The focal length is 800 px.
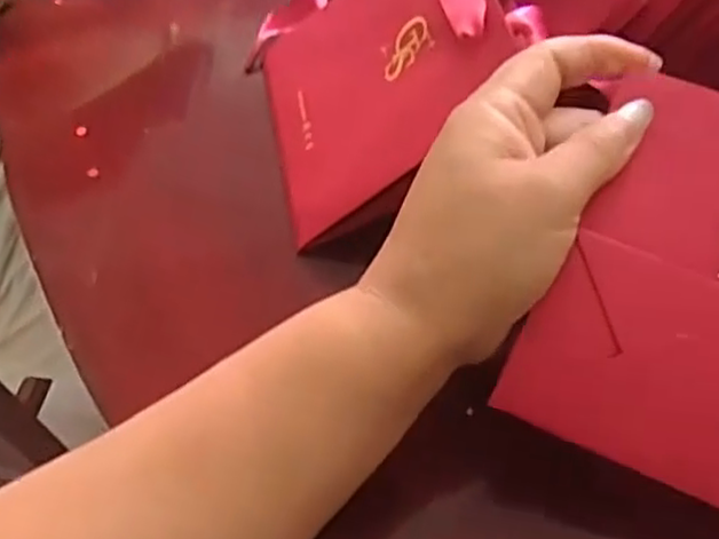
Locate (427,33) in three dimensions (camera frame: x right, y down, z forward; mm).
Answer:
(33, -112, 382)

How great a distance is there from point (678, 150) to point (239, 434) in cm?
18.7

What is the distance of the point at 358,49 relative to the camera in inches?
16.82

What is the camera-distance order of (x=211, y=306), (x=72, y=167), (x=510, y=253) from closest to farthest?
(x=510, y=253), (x=211, y=306), (x=72, y=167)

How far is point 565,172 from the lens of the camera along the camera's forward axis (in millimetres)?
265

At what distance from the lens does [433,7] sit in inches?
15.06

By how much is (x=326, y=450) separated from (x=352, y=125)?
192 mm

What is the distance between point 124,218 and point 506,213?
0.754ft

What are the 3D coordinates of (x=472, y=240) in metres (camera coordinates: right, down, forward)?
(0.036, -0.009, 0.256)

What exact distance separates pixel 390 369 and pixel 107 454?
97 millimetres

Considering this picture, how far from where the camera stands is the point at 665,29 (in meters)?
0.349

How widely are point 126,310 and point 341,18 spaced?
197 millimetres

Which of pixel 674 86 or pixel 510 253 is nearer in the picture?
pixel 510 253

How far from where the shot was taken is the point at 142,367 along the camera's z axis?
1.213 ft

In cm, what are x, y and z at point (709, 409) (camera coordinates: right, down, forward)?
(12.1, 4.8, 27.2)

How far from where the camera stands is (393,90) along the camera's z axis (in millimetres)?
394

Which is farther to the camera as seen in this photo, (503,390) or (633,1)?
(633,1)

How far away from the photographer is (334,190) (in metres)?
0.393

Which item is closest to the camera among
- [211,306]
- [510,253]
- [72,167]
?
[510,253]

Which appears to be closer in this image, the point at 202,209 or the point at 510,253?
the point at 510,253

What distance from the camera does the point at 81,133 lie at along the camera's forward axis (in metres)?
0.451

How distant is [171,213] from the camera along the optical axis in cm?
41.8

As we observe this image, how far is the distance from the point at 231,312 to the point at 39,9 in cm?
25.8
